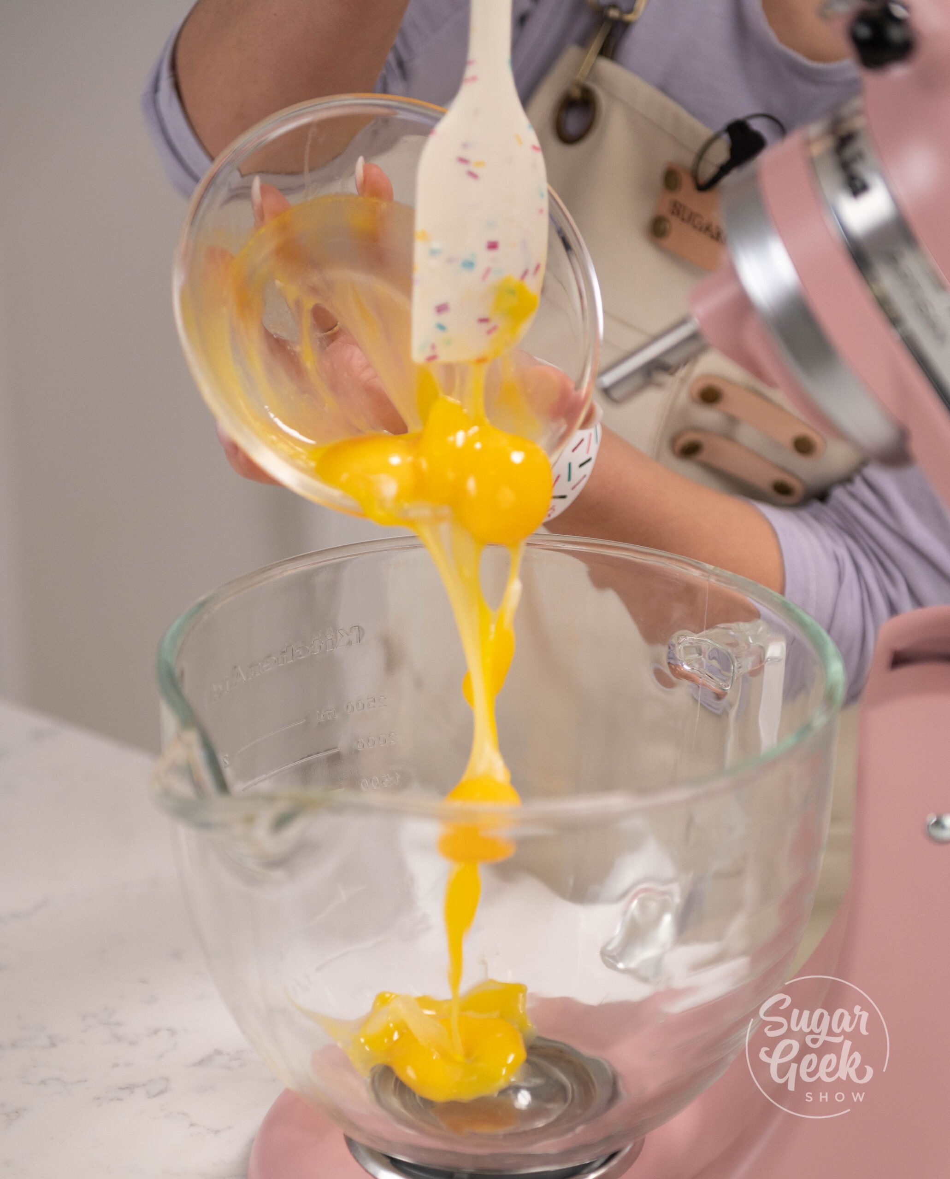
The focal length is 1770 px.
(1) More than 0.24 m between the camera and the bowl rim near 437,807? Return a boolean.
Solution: True
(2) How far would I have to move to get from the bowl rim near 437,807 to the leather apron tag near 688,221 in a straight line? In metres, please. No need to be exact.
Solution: Looks like 0.48 m.
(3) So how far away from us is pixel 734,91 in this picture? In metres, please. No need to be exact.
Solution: Its depth is about 0.87 m.
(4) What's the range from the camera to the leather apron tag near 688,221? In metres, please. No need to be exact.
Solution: Looks like 0.88 m.
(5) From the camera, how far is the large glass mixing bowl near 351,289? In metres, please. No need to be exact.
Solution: Approximately 0.62 m.
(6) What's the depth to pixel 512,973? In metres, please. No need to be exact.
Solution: Close to 0.58 m.
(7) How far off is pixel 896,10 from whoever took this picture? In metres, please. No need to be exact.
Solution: 0.50 m or so.
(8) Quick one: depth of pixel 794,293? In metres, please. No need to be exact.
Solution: It's 0.52 m away.
